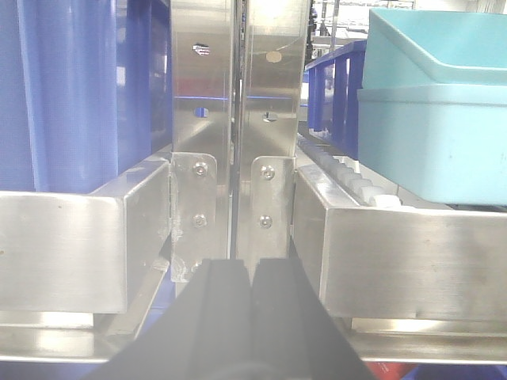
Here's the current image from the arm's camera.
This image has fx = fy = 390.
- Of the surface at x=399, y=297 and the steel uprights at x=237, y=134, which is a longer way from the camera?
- the steel uprights at x=237, y=134
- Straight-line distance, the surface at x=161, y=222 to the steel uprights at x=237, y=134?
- 9.6 cm
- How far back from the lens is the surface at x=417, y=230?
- 23.1 cm
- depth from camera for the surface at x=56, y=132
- 24.3 cm
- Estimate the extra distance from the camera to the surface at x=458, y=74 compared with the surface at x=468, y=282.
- 7.5 cm
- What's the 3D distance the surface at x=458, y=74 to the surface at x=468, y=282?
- 16.5 cm
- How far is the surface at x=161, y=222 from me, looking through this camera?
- 32.2 cm
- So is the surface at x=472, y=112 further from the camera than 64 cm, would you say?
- no
